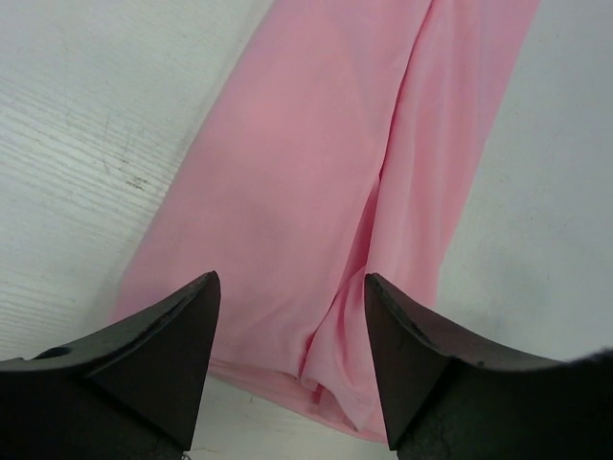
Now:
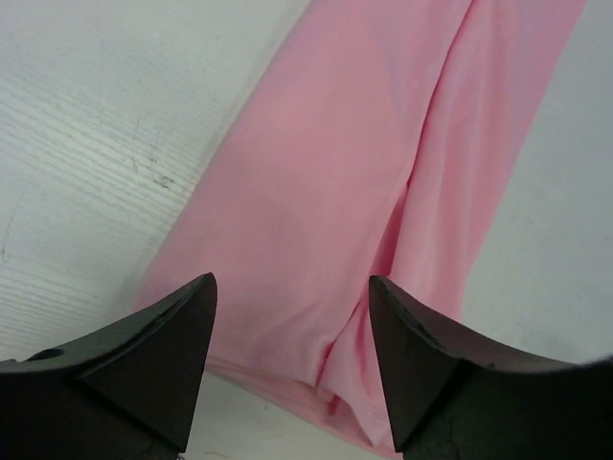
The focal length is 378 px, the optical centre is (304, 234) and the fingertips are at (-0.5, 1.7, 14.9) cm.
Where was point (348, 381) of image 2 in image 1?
[330, 369]
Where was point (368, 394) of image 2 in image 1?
[350, 381]
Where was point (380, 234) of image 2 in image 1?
[355, 225]
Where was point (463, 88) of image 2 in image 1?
[429, 80]
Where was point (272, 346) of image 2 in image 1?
[254, 340]
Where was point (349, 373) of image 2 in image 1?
[330, 361]
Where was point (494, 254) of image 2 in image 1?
[466, 240]
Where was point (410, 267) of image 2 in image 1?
[386, 257]
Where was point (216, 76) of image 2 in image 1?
[185, 74]
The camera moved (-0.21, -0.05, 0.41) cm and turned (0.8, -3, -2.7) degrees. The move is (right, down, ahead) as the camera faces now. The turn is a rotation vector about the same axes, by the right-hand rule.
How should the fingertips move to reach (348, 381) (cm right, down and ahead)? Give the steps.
Same point in image 1: (330, 369)
Lens distortion: small
Without the rotation = (330, 369) rotated by (-0.8, 3, 2.7) degrees = (344, 377)
Disparity in x = 344 - 348 = -4 px, too small to triangulate
Depth by eye ~ 22.8 cm
Right of the camera = (x - centre x) * depth / focal length = (348 - 304) * 22.8 / 378 = 2.7 cm
Down from the camera = (y - centre y) * depth / focal length = (381 - 234) * 22.8 / 378 = 8.9 cm
Offset = (right, down, depth) - fingertips = (2.7, 8.9, 22.8) - (-0.5, 1.7, 14.9) = (3.2, 7.2, 7.9) cm
Between the fingers? no
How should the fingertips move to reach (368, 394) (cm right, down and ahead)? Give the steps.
Same point in image 1: (350, 381)
Lens distortion: small
Without the rotation = (350, 381) rotated by (-0.8, 3, 2.7) degrees = (363, 391)
Disparity in x = 363 - 368 = -5 px, too small to triangulate
Depth by eye ~ 23.3 cm
Right of the camera = (x - centre x) * depth / focal length = (368 - 304) * 23.3 / 378 = 3.9 cm
Down from the camera = (y - centre y) * depth / focal length = (394 - 234) * 23.3 / 378 = 9.9 cm
Offset = (right, down, depth) - fingertips = (3.9, 9.9, 23.3) - (-0.5, 1.7, 14.9) = (4.4, 8.2, 8.4) cm
Between the fingers? no
